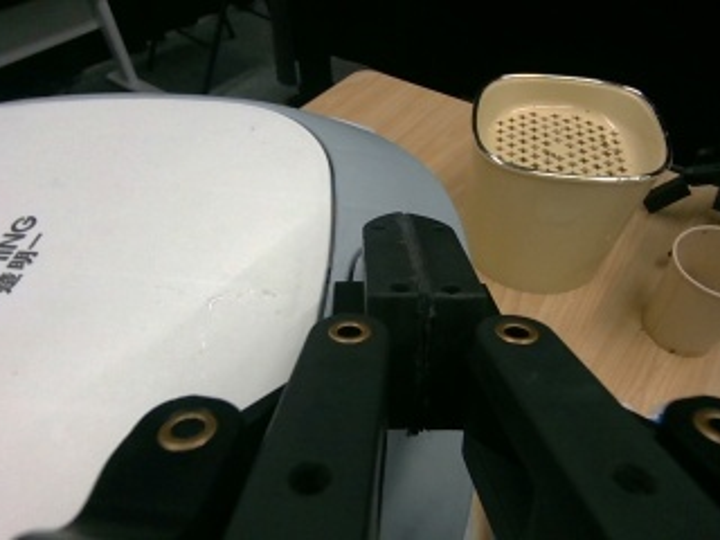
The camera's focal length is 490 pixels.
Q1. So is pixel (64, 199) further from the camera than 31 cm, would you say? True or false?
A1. False.

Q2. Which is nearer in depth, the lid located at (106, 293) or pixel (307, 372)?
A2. Looks like pixel (307, 372).

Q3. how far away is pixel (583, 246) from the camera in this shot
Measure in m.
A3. 0.378 m, roughly.

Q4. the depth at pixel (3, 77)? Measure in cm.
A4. 186.7 cm.

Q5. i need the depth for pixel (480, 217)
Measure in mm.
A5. Around 404 mm.

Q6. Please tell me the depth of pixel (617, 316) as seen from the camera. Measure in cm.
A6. 40.7 cm from the camera.

